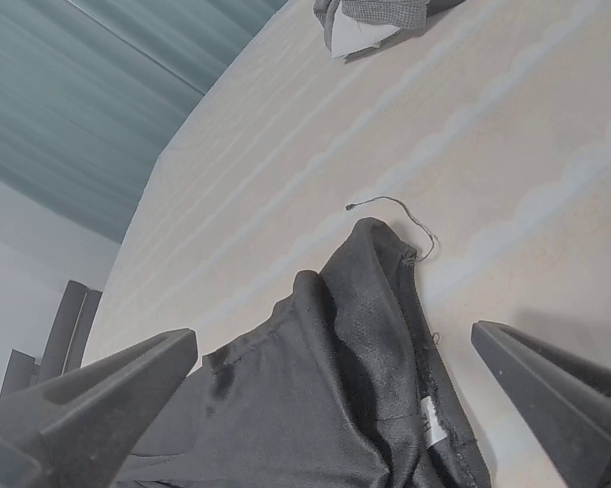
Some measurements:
estimated depth of the point at (x=587, y=135) ... 3.9 inches
estimated 3D distance, the point at (x=578, y=202) to the point at (x=587, y=135) ... 1.4 inches
real distance the point at (x=424, y=383) to the point at (x=378, y=106) ... 7.9 inches
the point at (x=578, y=202) camera depth ... 3.9 inches
